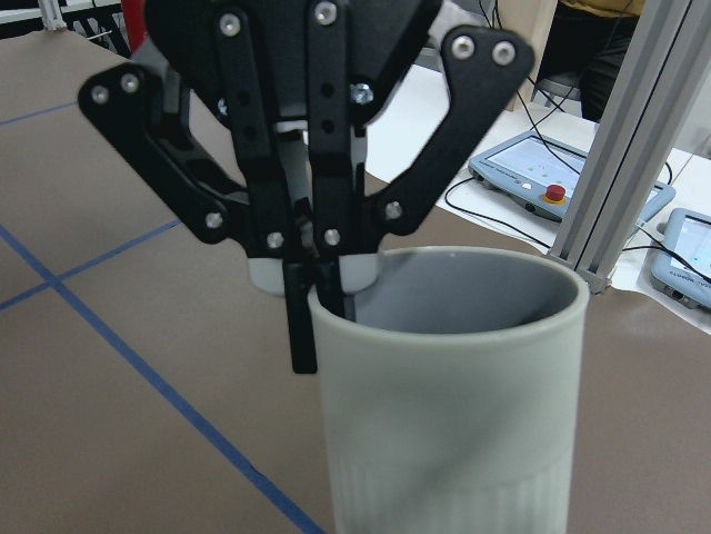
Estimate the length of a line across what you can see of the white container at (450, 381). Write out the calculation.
Actual size ~ 7.8 cm
Opposite edges: (321, 390), (578, 390)
Size in the image = 578 - 321 = 257 px
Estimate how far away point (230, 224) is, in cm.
16.9
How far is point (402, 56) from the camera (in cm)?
14.3
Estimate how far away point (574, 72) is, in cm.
144.6
